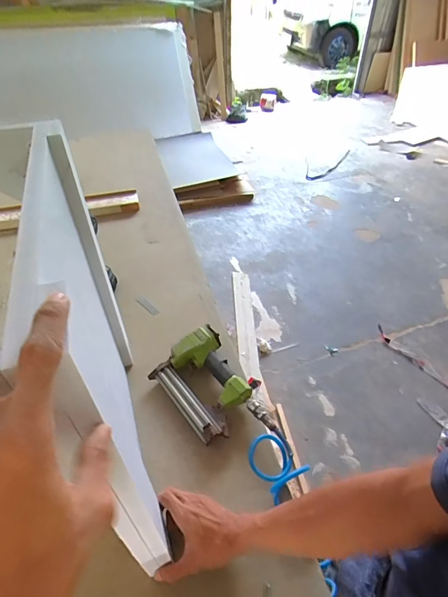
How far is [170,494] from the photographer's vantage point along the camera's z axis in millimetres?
534

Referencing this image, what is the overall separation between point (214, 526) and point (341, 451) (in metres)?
1.058

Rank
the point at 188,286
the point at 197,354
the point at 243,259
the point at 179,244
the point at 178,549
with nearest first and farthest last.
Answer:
the point at 178,549 < the point at 197,354 < the point at 188,286 < the point at 179,244 < the point at 243,259

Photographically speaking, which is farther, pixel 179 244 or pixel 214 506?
pixel 179 244

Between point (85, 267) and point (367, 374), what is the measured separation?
1449mm

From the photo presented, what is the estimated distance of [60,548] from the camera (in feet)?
0.546

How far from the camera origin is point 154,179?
1.547 m

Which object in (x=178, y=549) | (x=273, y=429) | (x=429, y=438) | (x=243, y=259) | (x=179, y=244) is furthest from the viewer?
(x=243, y=259)

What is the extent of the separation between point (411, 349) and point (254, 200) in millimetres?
1657

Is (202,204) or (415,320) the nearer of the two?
(415,320)

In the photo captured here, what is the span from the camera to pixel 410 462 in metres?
1.386

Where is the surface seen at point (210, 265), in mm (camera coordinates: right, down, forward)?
(-86, -204, 2249)

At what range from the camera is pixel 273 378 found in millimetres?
1653

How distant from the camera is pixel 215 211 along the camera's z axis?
2.751 m

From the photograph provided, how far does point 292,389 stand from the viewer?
1.606 meters

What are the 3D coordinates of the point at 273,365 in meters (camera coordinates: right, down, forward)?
(0.234, 0.320, 1.713)

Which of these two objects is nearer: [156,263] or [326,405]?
[156,263]

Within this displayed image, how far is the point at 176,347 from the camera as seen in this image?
77.5 cm

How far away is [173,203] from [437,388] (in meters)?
1.365

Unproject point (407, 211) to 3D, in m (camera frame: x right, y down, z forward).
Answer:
(1.279, -0.610, 2.509)

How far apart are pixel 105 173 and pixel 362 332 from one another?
1.434 metres

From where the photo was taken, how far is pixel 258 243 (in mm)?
2458

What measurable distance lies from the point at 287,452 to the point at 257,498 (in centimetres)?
9.3
